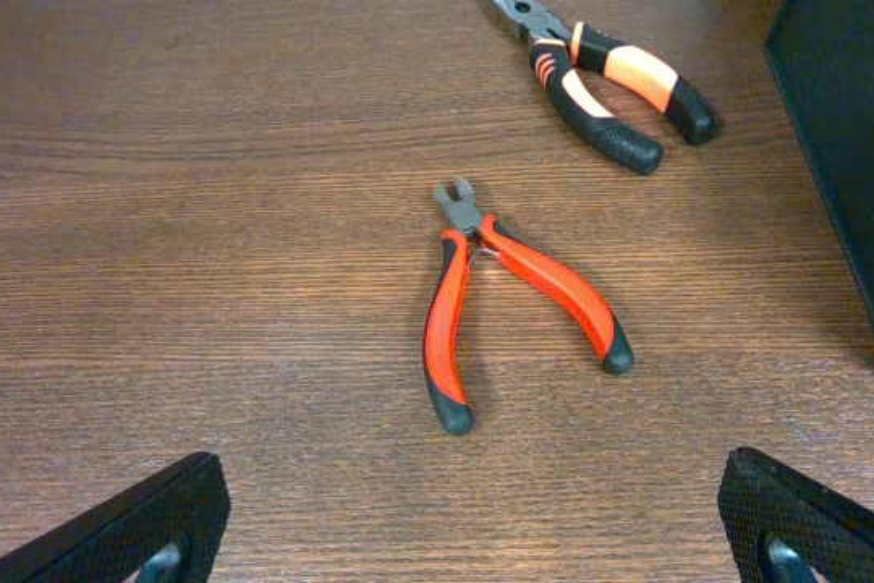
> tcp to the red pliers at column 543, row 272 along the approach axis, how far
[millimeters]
about 114 millimeters
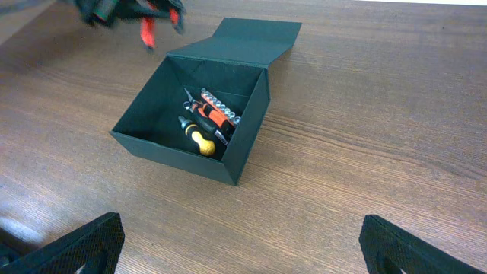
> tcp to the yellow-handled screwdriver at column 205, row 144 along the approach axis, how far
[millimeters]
about 285 millimeters
